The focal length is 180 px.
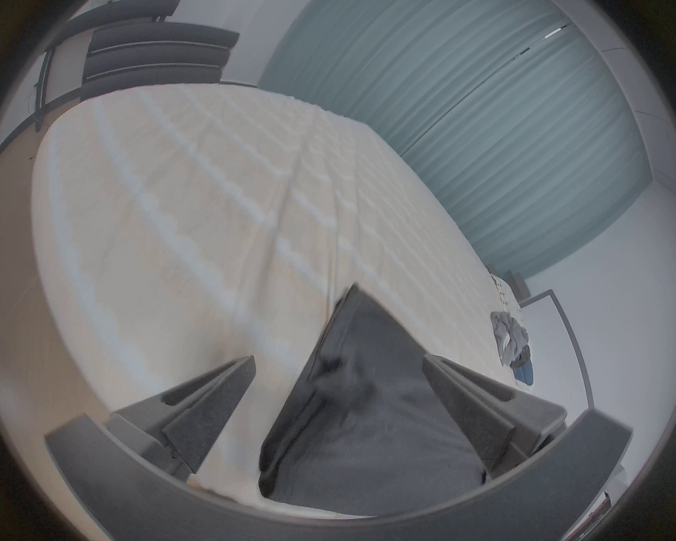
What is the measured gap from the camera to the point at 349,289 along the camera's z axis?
0.648 feet

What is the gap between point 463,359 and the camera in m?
0.297

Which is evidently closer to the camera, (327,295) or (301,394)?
(301,394)

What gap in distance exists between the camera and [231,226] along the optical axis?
14.4 centimetres

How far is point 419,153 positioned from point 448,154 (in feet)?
0.720

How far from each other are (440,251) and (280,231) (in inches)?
18.66

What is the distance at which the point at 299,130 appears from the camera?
1.074 ft

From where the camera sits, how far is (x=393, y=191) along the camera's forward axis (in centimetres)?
47.5

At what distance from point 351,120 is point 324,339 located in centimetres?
107.5

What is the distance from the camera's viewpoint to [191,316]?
9.7 centimetres

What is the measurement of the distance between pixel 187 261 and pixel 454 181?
1.645 metres

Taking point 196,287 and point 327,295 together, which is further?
point 327,295

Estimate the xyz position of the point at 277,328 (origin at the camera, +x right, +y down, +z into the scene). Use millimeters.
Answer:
(-45, 43, 132)

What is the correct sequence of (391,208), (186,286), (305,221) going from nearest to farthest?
1. (186,286)
2. (305,221)
3. (391,208)

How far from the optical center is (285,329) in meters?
0.136

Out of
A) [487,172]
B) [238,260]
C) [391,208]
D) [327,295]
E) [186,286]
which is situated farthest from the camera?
[487,172]

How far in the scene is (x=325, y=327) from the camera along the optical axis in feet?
0.519

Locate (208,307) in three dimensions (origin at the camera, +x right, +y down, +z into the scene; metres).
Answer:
(-0.087, 0.025, 0.107)

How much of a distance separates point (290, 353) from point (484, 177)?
1687 millimetres

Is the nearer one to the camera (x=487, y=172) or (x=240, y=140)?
(x=240, y=140)

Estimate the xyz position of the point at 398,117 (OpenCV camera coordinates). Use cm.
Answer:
(46.7, -115.7, 108.7)

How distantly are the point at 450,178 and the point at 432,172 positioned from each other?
0.481 ft

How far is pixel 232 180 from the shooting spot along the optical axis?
0.543 feet
